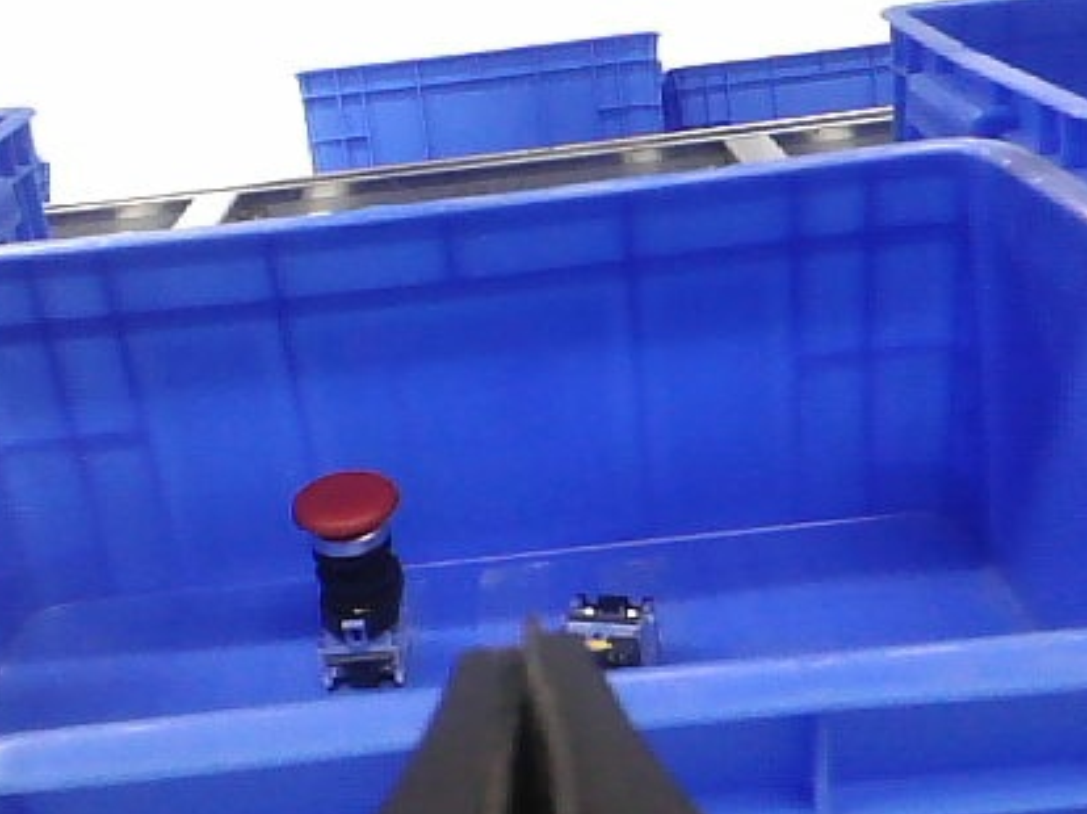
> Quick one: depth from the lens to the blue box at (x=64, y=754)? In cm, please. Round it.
Approximately 22 centimetres.
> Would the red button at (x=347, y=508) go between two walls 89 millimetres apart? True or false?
True.
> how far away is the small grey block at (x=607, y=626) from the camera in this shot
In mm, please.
Approximately 450 millimetres.
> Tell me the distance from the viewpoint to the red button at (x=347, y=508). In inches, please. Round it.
Approximately 18 inches.
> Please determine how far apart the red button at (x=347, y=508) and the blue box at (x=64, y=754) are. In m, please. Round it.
Approximately 0.25 metres.
